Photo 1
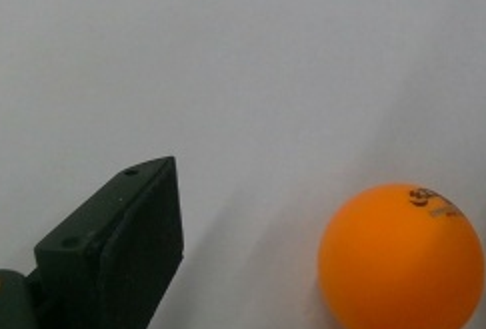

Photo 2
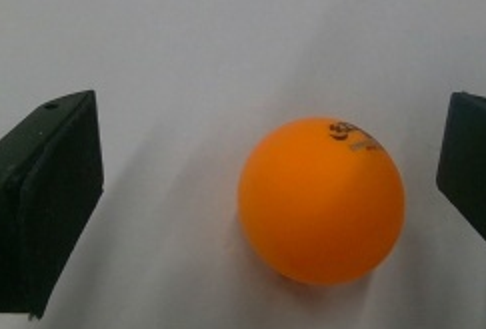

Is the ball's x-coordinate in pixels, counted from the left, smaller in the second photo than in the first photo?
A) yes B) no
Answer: A
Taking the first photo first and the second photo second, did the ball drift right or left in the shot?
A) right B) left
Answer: B
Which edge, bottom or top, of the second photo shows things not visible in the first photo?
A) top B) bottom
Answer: B
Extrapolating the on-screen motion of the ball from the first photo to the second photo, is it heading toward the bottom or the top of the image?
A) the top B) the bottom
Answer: A
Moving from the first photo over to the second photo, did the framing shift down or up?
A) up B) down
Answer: B
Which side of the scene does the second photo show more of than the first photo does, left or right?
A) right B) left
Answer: A
